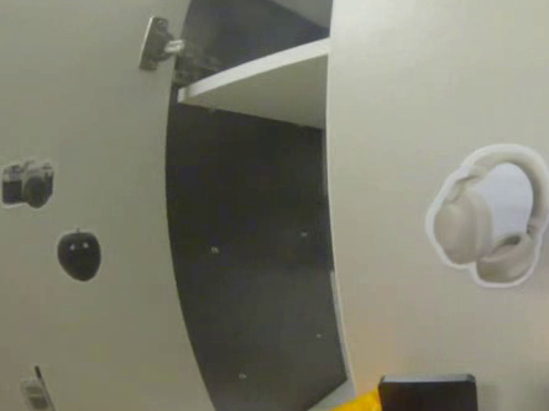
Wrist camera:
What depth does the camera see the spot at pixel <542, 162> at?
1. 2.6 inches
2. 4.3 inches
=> 2
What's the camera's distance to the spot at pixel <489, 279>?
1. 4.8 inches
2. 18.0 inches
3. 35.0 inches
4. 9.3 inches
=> 1
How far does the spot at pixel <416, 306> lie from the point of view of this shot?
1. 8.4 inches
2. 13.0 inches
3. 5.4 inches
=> 3
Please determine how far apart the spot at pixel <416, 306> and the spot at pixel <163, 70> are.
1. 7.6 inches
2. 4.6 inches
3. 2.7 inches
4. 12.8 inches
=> 4
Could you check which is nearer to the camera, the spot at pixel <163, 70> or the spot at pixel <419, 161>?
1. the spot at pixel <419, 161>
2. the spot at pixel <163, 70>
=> 1
